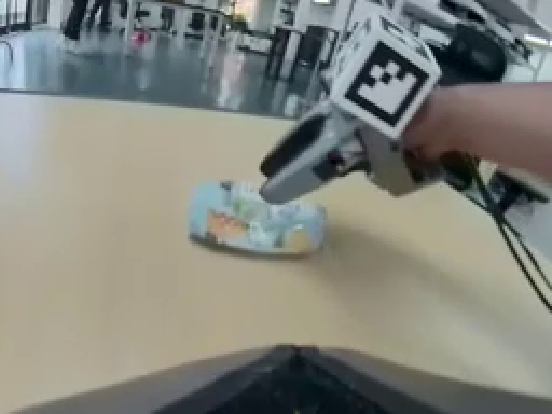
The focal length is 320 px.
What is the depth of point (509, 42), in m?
2.196
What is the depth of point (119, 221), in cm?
32.1
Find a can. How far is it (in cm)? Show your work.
Location: (259, 223)
Edge pixels: (189, 208), (325, 235)
Size in the image = sqrt((325 - 189)^2 + (235 - 208)^2) = 139 px
Physical size ≈ 14.2 cm
Depth = focal length * physical size / size in the image = 320 * 14.2 / 139 = 32.7 cm
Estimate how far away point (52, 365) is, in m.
0.175
